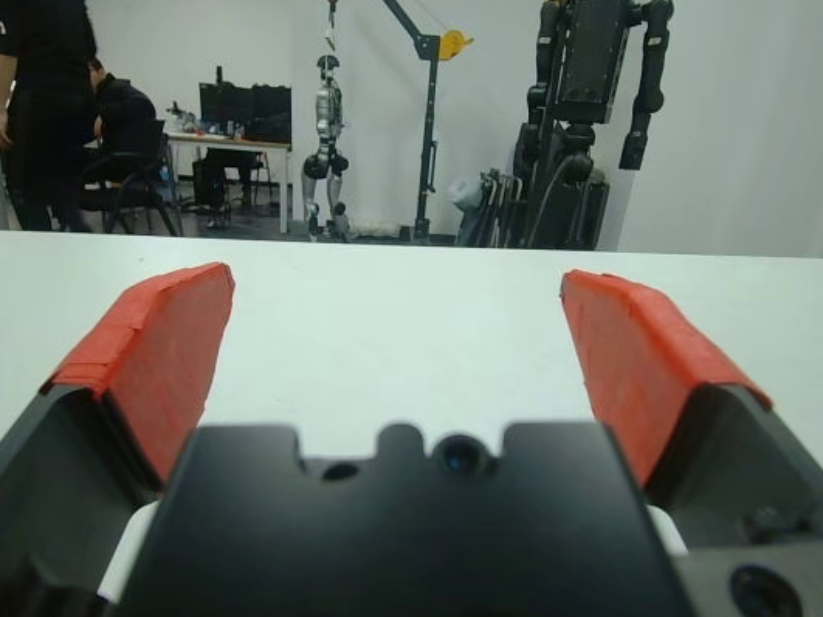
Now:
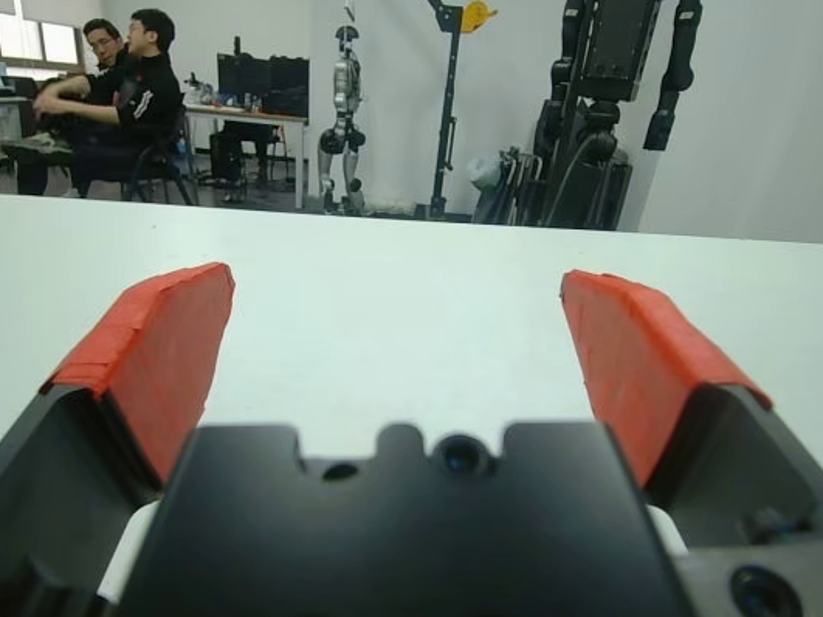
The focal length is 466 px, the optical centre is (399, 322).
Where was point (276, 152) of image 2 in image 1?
[260, 178]
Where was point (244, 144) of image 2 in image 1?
[227, 171]
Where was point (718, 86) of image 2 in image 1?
[688, 107]
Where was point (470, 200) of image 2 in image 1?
[453, 221]
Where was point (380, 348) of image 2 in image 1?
[372, 367]
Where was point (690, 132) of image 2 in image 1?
[663, 152]
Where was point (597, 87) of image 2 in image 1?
[572, 111]
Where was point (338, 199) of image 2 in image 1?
[323, 222]
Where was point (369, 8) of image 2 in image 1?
[349, 38]
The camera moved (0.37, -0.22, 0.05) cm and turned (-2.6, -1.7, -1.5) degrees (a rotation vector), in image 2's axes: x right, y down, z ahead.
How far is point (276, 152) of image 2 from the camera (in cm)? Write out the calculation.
Same point in image 1: (260, 178)
Lens distortion: small
With the camera's turn undone = (260, 178) rotated by (2.6, 1.7, 1.5) degrees = (277, 152)
Disparity in x = 277 - 276 = 1 px, too small to triangulate
Depth by eye ~ 324.7 cm
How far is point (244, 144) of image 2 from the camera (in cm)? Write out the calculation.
Same point in image 1: (227, 171)
Lens distortion: small
With the camera's turn undone = (227, 171) rotated by (2.6, 1.7, 1.5) degrees = (244, 145)
Disparity in y = 145 - 144 = 1 px, too small to triangulate
Depth by eye ~ 320.5 cm
